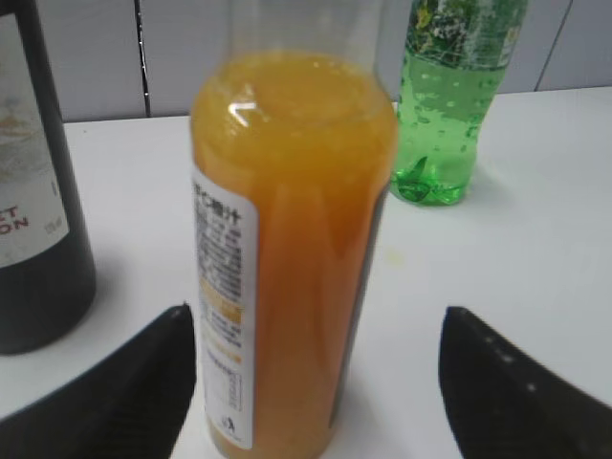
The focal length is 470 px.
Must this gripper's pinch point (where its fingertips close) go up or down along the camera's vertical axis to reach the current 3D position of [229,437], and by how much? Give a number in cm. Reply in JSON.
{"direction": "down", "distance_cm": 4.4}

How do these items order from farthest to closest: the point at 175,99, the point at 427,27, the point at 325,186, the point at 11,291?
the point at 175,99 > the point at 427,27 > the point at 11,291 > the point at 325,186

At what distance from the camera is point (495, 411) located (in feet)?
0.29

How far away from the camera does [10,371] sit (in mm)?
197

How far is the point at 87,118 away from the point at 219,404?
0.995 feet

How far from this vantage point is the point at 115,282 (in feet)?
0.79

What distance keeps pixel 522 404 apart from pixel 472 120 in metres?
0.23

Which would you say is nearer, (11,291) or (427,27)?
(11,291)

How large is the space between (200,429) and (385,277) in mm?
124

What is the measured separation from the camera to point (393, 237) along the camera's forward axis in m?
0.29

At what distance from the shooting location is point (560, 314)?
0.808ft

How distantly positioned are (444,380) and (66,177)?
0.523 ft

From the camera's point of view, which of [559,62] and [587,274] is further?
[559,62]

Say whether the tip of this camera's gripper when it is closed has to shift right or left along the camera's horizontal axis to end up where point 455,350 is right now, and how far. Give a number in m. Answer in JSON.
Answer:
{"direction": "right", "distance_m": 0.031}

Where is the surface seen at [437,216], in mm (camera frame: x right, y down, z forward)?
(85, 0, 309)

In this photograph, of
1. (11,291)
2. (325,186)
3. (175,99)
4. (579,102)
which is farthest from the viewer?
(579,102)

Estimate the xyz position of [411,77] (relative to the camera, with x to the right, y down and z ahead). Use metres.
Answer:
(0.060, -0.080, 0.274)

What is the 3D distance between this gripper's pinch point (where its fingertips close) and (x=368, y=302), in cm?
12.7

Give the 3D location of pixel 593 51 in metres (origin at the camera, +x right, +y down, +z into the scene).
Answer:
(0.291, -0.168, 0.484)

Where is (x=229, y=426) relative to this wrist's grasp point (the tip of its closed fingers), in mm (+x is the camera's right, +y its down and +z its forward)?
(-29, 39, 39)

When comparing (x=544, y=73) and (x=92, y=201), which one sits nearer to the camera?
(x=92, y=201)

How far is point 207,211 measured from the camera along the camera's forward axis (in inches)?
4.33

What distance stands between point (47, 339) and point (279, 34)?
0.958ft

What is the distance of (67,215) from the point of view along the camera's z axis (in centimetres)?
19.2

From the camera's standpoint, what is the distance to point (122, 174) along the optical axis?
1.057ft

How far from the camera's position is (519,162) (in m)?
0.38

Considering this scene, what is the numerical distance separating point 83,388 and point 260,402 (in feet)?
0.24
